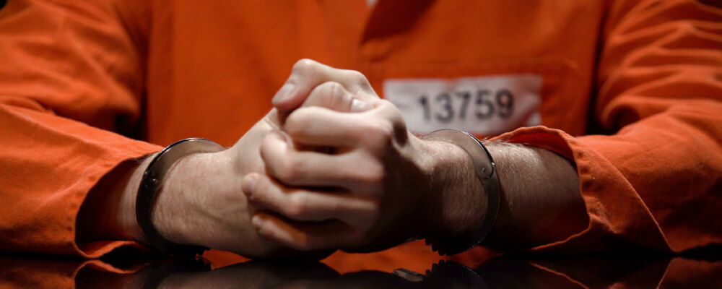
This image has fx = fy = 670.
**Question:** The metal handcuff cuff near (486,181): more than 20 inches from the lens or not?
[a] No [b] Yes
**Answer:** a

**Question:** The white number patch near (467,102): more than 11 inches from the lens or not?
[a] No [b] Yes
**Answer:** b

**Question:** The point at (520,2): more than 10 inches from the lens or not?
[a] No [b] Yes
**Answer:** b

**Question:** The point at (239,214): more than 20 inches from the lens or not?
[a] No [b] Yes
**Answer:** a

**Question:** The point at (97,49): more than 50 inches from the lens or not?
[a] No [b] Yes
**Answer:** a

**Question:** The point at (591,27): more than 15 inches from the lens or not?
[a] Yes [b] No
**Answer:** a

